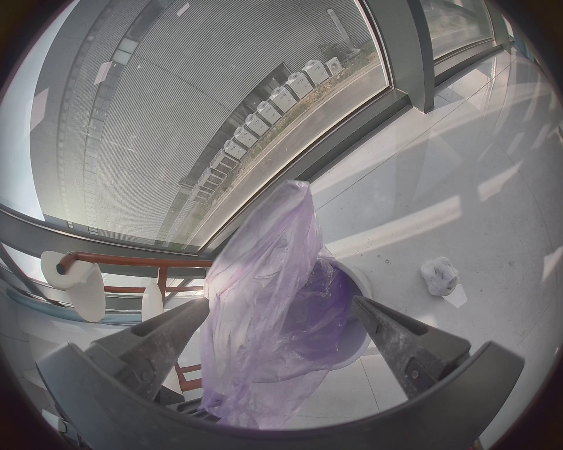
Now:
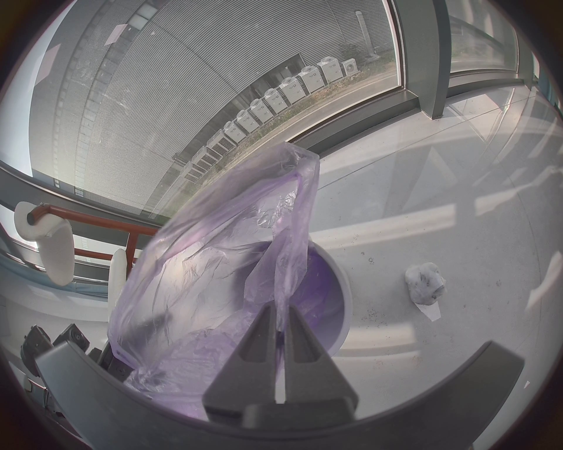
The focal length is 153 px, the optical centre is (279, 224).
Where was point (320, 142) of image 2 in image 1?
[324, 155]
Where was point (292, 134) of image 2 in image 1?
[294, 149]
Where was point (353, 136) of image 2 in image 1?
[353, 145]
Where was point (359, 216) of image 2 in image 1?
[370, 222]
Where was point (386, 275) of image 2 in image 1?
[403, 273]
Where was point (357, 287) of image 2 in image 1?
[378, 288]
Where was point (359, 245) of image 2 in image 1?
[375, 249]
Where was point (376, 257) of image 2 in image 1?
[391, 258]
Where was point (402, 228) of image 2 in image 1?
[412, 227]
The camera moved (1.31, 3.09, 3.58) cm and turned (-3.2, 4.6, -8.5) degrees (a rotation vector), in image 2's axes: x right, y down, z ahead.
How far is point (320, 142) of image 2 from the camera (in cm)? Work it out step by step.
Match in image 1: (324, 155)
Lens distortion: too large to triangulate
Estimated depth ≈ 48.1 cm
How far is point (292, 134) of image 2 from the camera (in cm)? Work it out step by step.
Match in image 1: (294, 149)
Lens distortion: too large to triangulate
Estimated depth ≈ 52.4 cm
